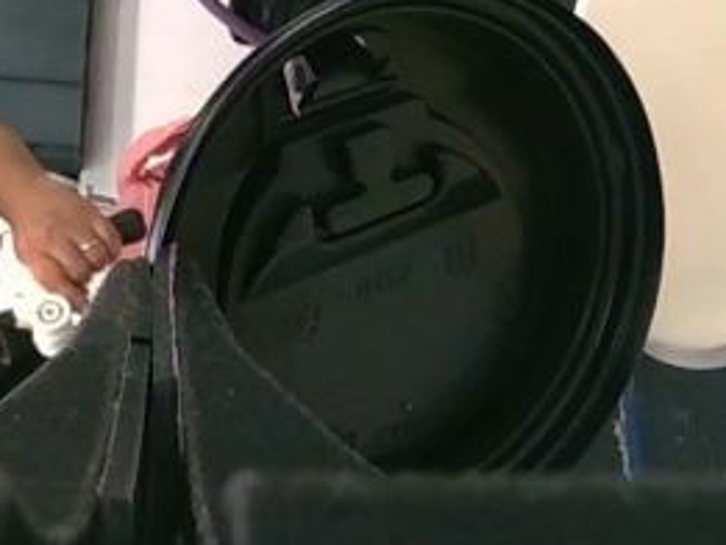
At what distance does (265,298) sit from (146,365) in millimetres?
62

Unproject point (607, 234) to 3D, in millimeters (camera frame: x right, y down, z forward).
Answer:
(36, -6, 172)

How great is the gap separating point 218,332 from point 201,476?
0.04 meters

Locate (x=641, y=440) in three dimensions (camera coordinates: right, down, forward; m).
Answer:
(0.096, 0.058, 0.418)

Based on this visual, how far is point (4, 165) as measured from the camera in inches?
44.67

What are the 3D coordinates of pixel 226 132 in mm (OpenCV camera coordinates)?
(-20, -20, 158)

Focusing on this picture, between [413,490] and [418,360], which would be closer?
[413,490]

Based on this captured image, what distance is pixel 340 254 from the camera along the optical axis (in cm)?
16.8

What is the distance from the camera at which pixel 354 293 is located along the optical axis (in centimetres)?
16.9

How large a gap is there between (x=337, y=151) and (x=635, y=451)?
11.26 inches

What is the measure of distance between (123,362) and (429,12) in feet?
0.26

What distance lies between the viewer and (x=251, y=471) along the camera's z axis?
8.1 cm

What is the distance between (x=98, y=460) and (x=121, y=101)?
2358mm

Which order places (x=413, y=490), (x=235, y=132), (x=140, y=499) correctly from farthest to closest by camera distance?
(x=235, y=132) → (x=140, y=499) → (x=413, y=490)

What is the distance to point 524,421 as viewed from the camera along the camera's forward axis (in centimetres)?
17.1

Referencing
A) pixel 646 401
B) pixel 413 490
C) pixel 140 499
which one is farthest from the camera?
pixel 646 401

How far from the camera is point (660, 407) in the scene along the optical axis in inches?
16.06

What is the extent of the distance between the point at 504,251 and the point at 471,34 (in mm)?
35

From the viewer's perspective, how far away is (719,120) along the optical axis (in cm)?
21.2

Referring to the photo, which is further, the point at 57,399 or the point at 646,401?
the point at 646,401

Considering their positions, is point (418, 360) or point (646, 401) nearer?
point (418, 360)

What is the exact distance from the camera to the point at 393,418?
173 mm

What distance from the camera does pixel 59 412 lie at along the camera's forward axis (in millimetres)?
90
